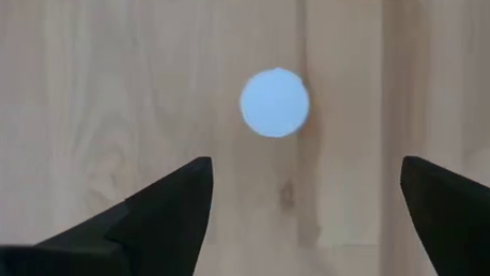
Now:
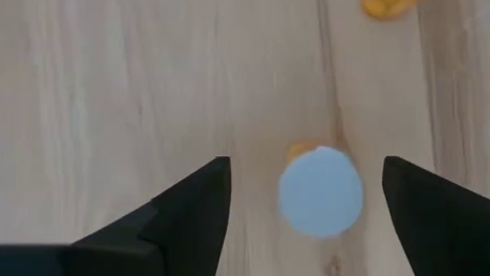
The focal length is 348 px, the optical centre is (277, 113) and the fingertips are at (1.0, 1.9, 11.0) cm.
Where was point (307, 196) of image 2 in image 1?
[264, 103]
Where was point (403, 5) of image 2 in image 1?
out of view
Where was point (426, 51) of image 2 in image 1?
[385, 16]
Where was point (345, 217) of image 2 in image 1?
[292, 122]
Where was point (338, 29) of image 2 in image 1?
out of view
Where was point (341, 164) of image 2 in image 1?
[294, 82]
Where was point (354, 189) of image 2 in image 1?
[302, 102]
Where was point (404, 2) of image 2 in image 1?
out of view
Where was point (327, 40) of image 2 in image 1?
out of view
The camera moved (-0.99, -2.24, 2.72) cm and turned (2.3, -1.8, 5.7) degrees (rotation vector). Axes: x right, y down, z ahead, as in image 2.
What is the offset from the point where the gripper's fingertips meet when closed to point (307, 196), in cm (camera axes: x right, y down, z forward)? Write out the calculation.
In image 1: (264, 103)
Lens distortion: small
Without the rotation = (264, 103) rotated by (-2.3, 1.8, -5.7) degrees = (275, 118)
Shift in y = 118 − 196 = -78 px
Pixels from centre = 118 − 113 = 5 px
Depth = (focal length × move down − pixels from centre × move ahead) ÷ shift = (348 × (-2.24) − 5 × 2.72) ÷ (-78) = (-779.52 − 13.6) ÷ (-78) = -793.12 ÷ (-78) = 10.2 cm
Right of the camera = (x − centre x) × depth ÷ focal length = (307 − 277) × 10.2 ÷ 348 = 0.9 cm
Down from the camera = (y − centre y) × depth ÷ focal length = (196 − 113) × 10.2 ÷ 348 = 2.4 cm
From the fingertips = (right, down, depth) − fingertips = (0.9, 2.4, 10.2) − (1.0, 1.9, 11.0) = (-0.1, 0.5, -0.8) cm
Between the fingers? yes
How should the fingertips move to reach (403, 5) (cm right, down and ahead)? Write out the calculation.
In image 1: out of view, so can't triangulate
Estimated depth ≈ 14.3 cm
Right of the camera = (x − centre x) × depth ÷ focal length = (403 − 277) × 14.3 ÷ 348 = 5.2 cm
Down from the camera = (y − centre y) × depth ÷ focal length = (5 − 113) × 14.3 ÷ 348 = -4.4 cm
From the fingertips = (right, down, depth) − fingertips = (5.2, -4.4, 14.3) − (1.0, 1.9, 11.0) = (4.2, -6.3, 3.3) cm
Between the fingers? no
